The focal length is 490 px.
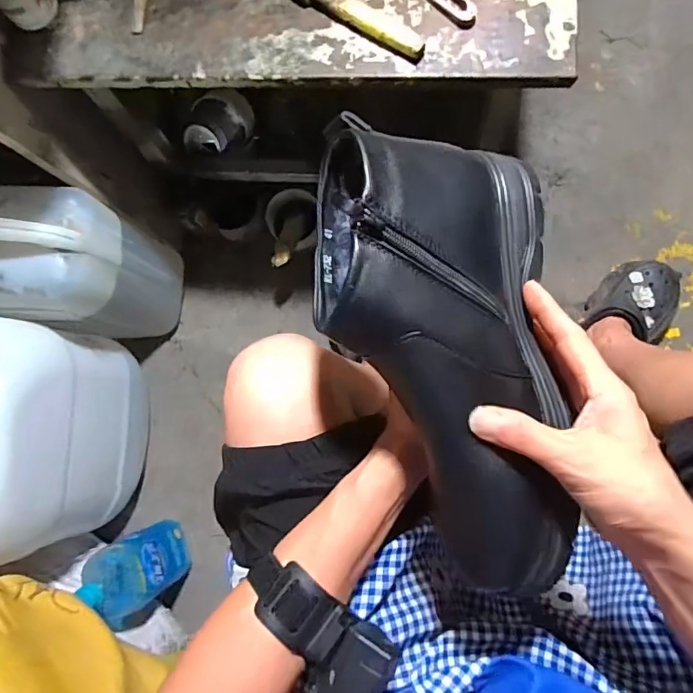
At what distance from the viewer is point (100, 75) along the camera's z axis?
0.47 metres

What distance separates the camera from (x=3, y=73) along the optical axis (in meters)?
0.49

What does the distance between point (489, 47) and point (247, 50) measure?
22.5cm

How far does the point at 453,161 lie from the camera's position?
0.29 metres

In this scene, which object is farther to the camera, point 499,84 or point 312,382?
point 499,84

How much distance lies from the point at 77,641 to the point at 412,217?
51.3 cm

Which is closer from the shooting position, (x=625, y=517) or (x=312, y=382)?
(x=625, y=517)

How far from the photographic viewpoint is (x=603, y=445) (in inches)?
9.78

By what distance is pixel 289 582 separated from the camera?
11.77 inches

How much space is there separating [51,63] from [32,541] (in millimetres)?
522

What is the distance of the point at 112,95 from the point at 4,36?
0.334ft

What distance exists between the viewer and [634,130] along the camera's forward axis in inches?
30.49

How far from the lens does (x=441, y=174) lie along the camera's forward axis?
28.3 centimetres

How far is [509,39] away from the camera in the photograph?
0.43 meters

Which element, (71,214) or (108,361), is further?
(108,361)

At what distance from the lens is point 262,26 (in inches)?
18.18

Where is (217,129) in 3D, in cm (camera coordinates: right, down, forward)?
(-18.7, -31.8, 71.8)

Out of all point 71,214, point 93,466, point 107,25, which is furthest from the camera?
point 93,466

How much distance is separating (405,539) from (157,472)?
57.8cm

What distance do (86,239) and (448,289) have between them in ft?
1.57

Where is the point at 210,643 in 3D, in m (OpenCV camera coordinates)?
(-0.079, 0.175, 0.300)

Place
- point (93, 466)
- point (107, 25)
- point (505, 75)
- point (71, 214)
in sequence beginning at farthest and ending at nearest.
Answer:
point (93, 466) → point (71, 214) → point (107, 25) → point (505, 75)

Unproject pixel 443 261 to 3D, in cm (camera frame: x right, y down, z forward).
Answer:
(5.4, -4.7, 26.9)
